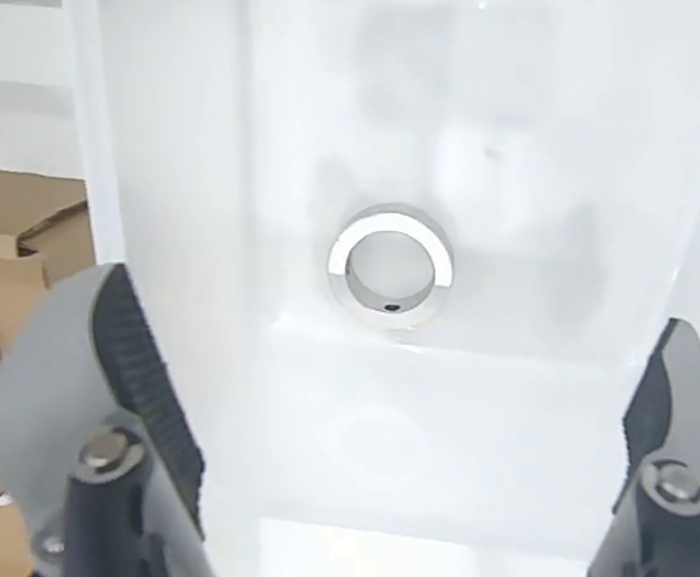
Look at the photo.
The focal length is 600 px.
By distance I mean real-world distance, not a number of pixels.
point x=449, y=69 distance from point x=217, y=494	9.5 inches
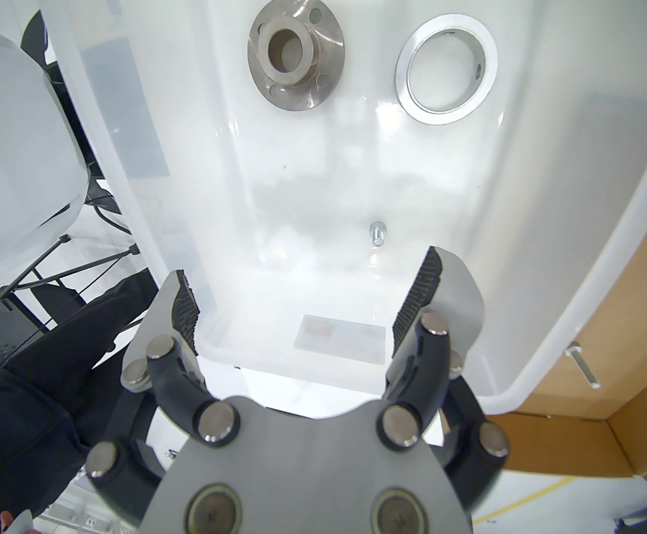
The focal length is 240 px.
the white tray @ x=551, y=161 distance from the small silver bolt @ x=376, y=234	4.6 inches
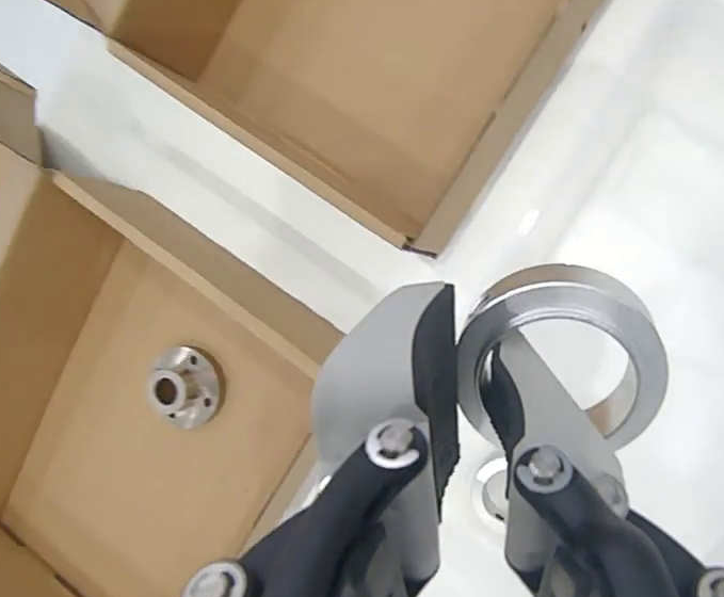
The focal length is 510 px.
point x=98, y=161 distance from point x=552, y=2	12.9 inches
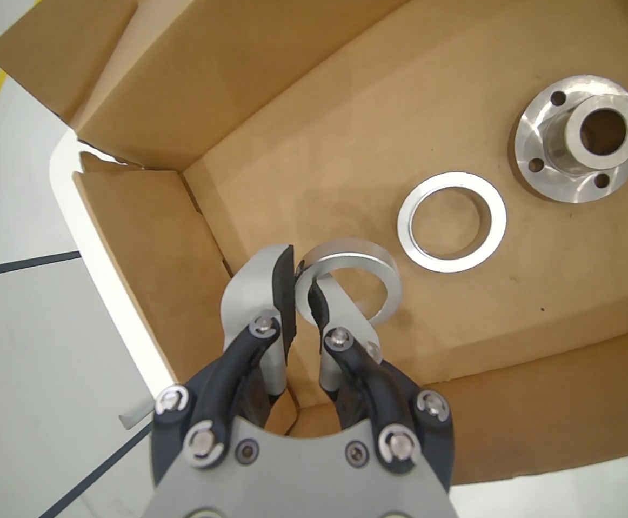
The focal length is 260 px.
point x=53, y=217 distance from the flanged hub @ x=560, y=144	81.0 inches
